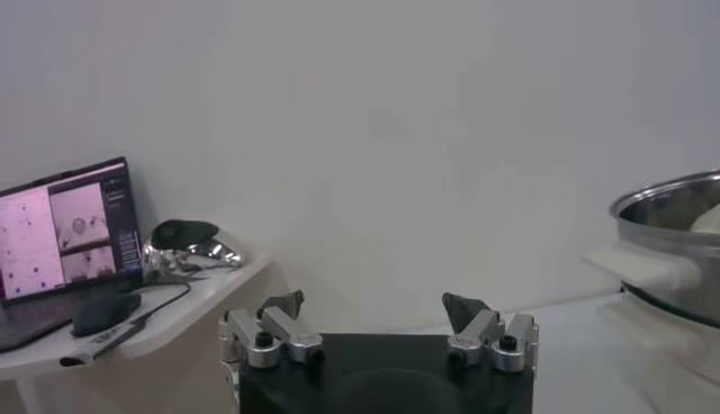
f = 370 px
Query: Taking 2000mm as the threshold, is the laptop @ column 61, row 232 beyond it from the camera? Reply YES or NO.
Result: NO
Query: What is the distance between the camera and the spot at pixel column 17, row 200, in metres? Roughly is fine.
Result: About 0.79m from the camera.
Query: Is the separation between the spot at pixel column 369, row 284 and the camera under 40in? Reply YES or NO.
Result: YES
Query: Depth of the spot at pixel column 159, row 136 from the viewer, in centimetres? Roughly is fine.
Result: Its depth is about 74cm.
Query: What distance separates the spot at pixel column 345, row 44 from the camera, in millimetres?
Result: 669mm or so.
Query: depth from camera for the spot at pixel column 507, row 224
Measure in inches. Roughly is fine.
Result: 27in or so.
